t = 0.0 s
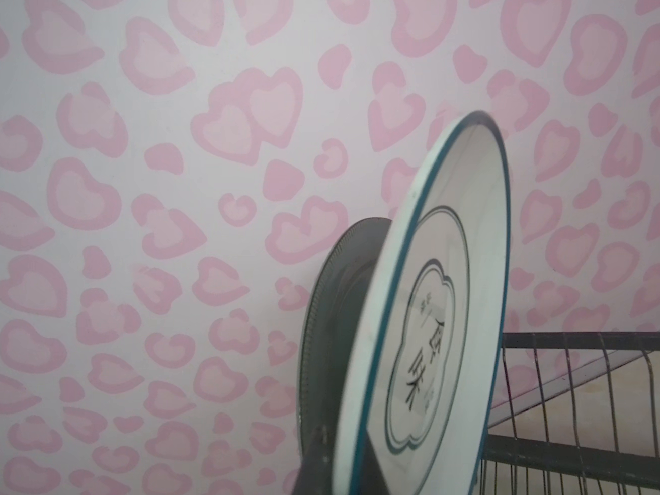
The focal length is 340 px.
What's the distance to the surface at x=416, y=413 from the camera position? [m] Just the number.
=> 0.150
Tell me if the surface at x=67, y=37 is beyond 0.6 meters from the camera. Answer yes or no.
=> No
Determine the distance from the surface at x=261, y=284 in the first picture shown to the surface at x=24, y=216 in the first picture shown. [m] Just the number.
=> 0.252
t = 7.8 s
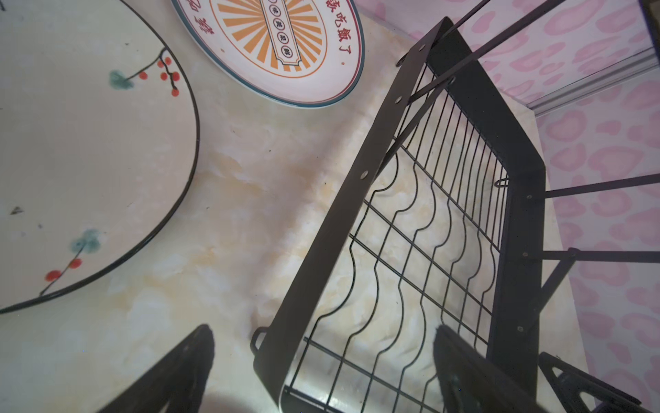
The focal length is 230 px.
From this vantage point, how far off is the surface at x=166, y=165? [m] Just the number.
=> 0.164
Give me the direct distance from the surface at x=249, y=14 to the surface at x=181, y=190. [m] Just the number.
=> 0.183
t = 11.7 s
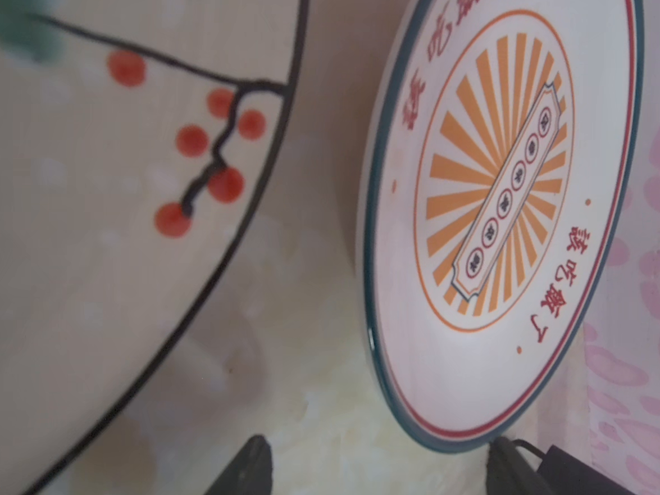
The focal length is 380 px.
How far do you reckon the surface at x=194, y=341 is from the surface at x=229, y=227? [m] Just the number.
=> 0.037
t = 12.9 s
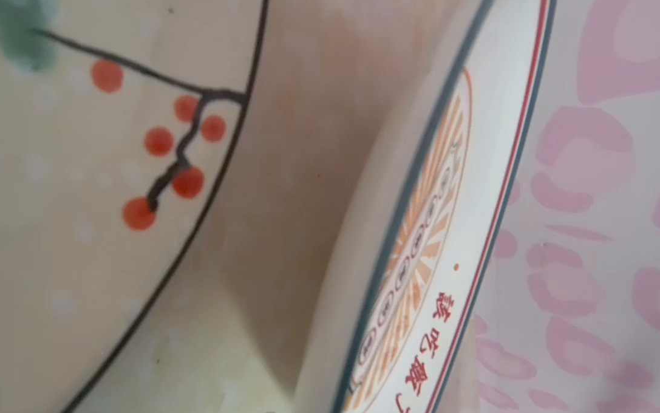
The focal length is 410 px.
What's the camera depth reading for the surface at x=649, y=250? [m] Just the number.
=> 0.278
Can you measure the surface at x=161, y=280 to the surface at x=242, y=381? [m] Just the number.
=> 0.051
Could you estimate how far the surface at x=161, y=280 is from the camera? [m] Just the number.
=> 0.100
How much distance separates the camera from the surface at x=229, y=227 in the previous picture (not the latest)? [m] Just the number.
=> 0.072
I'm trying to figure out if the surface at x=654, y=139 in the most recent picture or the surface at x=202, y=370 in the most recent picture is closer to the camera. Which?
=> surface at x=202, y=370 in the most recent picture
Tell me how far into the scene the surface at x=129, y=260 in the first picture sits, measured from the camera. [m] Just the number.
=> 0.390
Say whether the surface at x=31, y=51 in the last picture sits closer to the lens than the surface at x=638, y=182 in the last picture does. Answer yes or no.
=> Yes
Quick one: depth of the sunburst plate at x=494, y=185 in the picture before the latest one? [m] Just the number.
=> 0.152
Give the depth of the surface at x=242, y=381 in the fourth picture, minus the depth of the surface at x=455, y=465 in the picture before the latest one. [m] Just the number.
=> -0.067
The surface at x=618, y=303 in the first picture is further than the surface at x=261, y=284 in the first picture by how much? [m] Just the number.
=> 0.063
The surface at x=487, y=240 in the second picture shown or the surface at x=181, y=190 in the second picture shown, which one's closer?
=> surface at x=181, y=190 in the second picture shown
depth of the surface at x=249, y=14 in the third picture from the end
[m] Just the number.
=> 0.228
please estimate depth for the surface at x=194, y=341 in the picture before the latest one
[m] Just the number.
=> 0.096
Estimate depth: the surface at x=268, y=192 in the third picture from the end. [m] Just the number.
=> 0.210
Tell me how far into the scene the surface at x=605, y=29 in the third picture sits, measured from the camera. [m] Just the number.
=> 0.155
